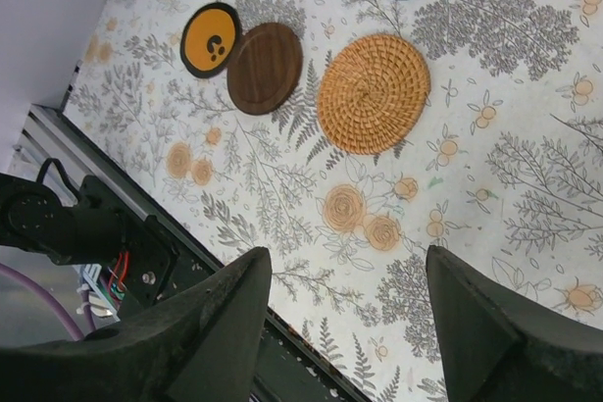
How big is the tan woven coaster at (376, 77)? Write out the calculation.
Real size ≈ 9.9 cm
Opposite edges: (344, 149), (400, 38)
Size in the image = √((400 - 344)² + (149 - 38)²) = 124 px
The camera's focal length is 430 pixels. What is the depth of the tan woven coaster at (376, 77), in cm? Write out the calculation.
Distance from the camera = focal length × real size / size in the image = 430 × 9.9 / 124 = 34.3 cm
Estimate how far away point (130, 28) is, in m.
0.53
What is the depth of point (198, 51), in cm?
45.4
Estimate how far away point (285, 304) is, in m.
0.37
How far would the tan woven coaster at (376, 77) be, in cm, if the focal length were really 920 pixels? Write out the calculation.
Distance from the camera = focal length × real size / size in the image = 920 × 9.9 / 124 = 73.5 cm
